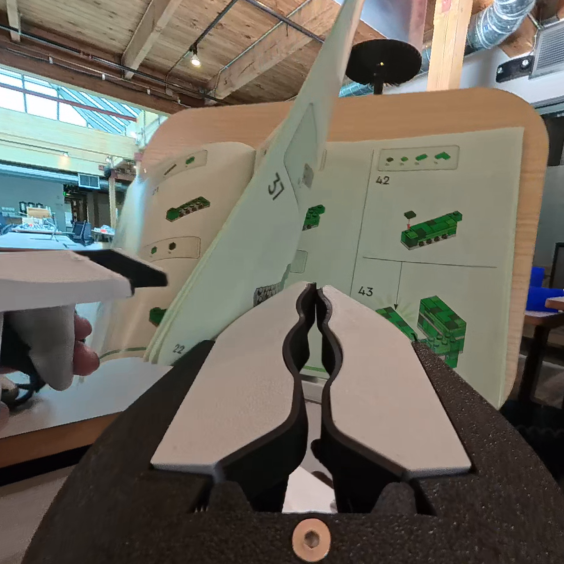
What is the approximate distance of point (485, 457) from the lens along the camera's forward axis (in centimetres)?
5.8

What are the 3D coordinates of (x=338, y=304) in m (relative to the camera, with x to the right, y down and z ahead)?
(0.019, 0.008, 0.109)

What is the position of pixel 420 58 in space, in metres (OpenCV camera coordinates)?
(0.693, -1.091, 1.676)

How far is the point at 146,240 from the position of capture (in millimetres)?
266

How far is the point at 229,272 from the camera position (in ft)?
0.312

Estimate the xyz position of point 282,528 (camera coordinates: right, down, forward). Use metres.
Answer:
(0.000, 0.038, 0.047)

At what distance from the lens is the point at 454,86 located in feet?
8.116

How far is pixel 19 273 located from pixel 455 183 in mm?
230

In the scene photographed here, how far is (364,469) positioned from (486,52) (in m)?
4.481

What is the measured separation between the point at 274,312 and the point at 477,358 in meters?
0.148

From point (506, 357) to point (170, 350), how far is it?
7.47 inches

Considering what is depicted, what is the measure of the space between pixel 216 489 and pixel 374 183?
0.223m

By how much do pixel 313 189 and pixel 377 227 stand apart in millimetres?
58

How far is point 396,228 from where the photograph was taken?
22.2 centimetres

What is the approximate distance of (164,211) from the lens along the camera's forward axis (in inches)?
10.72

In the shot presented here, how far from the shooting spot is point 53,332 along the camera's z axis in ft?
0.479

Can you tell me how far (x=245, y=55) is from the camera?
4917mm

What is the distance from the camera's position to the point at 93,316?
71.3 centimetres
